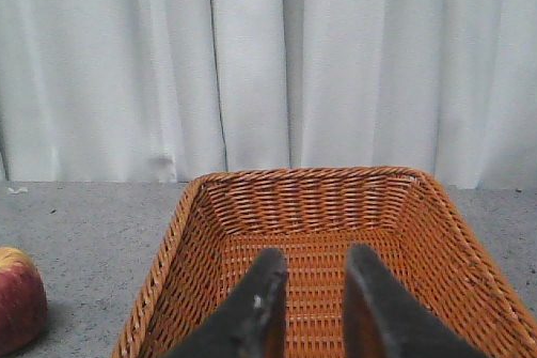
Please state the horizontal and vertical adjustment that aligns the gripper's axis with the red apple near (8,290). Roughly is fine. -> Go 8 in left and 5 in down.
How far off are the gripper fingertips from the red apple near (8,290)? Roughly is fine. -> 13 in, roughly.
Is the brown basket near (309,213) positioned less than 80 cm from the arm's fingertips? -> Yep
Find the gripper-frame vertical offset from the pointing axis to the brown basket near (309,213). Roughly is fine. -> Go 7 in down.
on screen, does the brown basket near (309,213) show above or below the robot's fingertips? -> The brown basket near (309,213) appears above the robot's fingertips in the 2D image.
